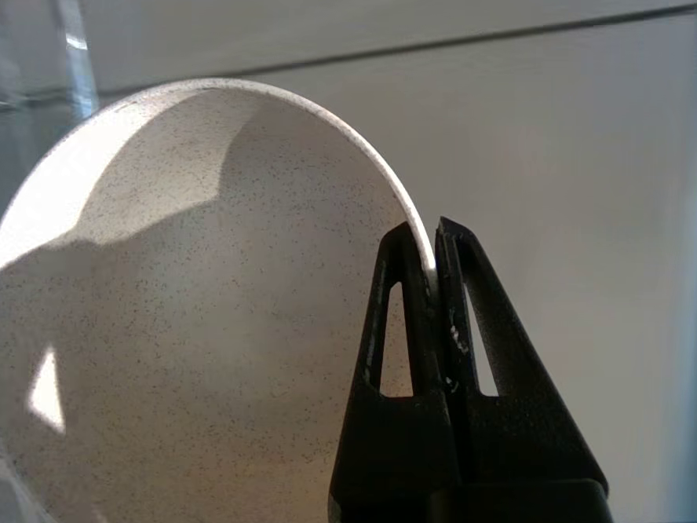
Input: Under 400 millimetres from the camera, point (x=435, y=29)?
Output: Yes.
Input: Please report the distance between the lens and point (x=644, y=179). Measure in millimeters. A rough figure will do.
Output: About 178 millimetres.
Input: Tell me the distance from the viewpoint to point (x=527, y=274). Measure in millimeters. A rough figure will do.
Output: About 209 millimetres.
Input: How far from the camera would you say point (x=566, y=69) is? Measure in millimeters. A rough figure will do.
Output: About 183 millimetres.
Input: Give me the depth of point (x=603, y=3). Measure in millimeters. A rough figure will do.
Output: About 171 millimetres.
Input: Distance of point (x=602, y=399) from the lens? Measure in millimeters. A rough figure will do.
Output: About 206 millimetres.
